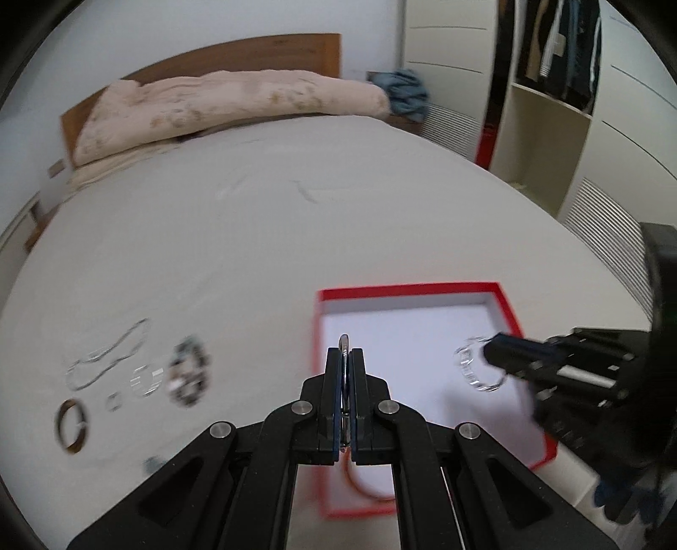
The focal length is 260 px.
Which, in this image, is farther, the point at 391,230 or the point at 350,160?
the point at 350,160

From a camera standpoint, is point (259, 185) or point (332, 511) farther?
point (259, 185)

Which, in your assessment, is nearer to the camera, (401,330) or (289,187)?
(401,330)

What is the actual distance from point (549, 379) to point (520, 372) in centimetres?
2.3

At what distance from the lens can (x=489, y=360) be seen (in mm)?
159

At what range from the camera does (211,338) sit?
25.9 cm

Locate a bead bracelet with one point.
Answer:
(188, 377)

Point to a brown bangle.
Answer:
(70, 425)

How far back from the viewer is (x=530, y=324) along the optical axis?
0.279 meters

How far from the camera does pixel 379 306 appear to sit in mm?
285

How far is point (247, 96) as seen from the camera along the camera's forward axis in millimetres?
850

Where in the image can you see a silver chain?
(106, 356)

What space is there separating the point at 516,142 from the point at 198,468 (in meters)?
1.736

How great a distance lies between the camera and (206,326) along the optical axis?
0.269m

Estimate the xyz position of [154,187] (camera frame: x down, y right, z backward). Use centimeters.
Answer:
(-29.0, -54.5, -55.9)

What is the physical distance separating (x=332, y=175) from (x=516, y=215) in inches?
16.66

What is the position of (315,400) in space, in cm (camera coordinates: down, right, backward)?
(4.1, -1.0, -9.0)

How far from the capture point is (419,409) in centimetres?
21.4

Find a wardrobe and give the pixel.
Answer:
(593, 106)

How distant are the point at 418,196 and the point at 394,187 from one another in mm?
55

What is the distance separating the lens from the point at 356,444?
6.8cm
